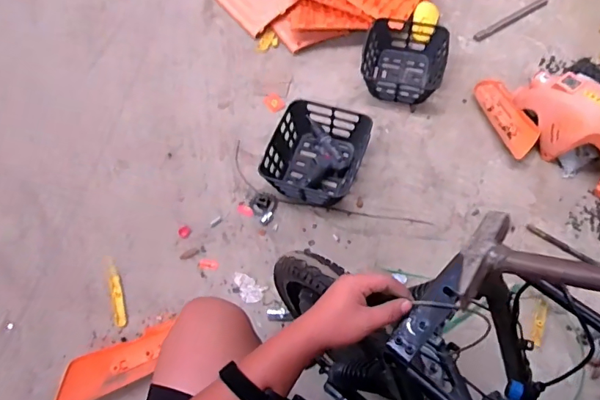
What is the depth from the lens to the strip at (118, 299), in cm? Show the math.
Edge pixels: (112, 270), (122, 328)
Physical span parallel to the image plane ~ 15.0 cm
Span in pixels = sqrt((122 - 112)**2 + (328 - 270)**2) = 59 px
Focal length ~ 460 px
Depth = focal length * physical span / span in pixels = 460 * 15.0 / 59 = 116.9 cm
